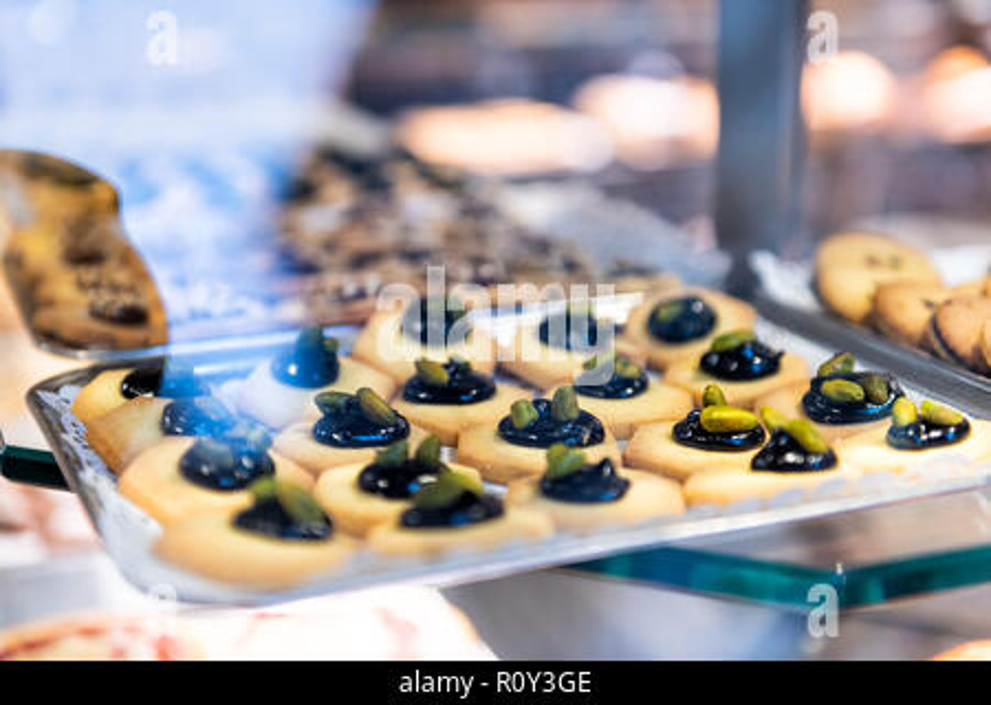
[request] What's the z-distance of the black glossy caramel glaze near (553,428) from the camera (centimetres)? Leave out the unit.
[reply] 53.8
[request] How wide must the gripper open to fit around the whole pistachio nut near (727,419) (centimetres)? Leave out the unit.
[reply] 0.8
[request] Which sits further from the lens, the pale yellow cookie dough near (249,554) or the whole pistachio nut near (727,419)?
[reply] whole pistachio nut
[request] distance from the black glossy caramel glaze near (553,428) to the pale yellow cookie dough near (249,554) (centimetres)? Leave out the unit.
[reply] 11.9
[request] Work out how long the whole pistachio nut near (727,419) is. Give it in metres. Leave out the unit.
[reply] 0.019
